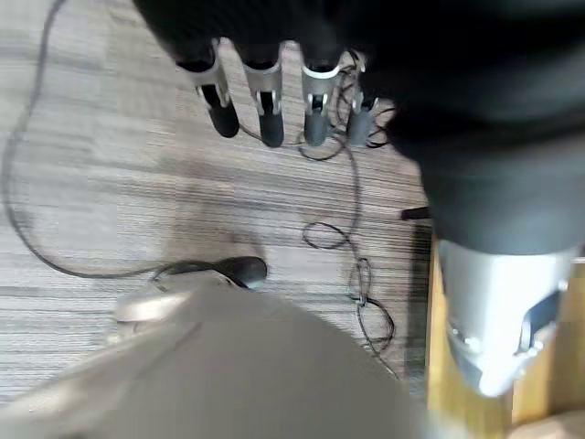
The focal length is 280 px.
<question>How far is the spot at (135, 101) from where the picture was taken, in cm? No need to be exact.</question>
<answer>55 centimetres.</answer>
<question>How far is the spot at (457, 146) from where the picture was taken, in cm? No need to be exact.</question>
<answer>7 centimetres.</answer>
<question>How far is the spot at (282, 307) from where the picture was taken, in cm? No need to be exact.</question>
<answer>17 centimetres.</answer>
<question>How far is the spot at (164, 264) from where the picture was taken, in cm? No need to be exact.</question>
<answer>56 centimetres.</answer>
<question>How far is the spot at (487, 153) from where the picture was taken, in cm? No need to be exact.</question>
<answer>7 centimetres.</answer>
